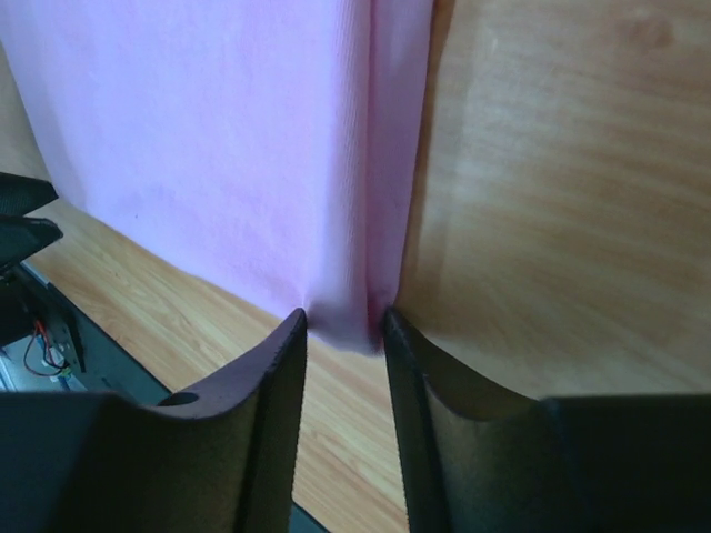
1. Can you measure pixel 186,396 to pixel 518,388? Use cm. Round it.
10 centimetres.
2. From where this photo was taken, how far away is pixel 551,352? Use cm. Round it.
12 centimetres.
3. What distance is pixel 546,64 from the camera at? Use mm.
93 millimetres.
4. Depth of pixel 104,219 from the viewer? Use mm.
260 millimetres.
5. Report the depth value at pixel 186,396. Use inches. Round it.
3 inches.
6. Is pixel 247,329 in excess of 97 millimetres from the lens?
Yep.
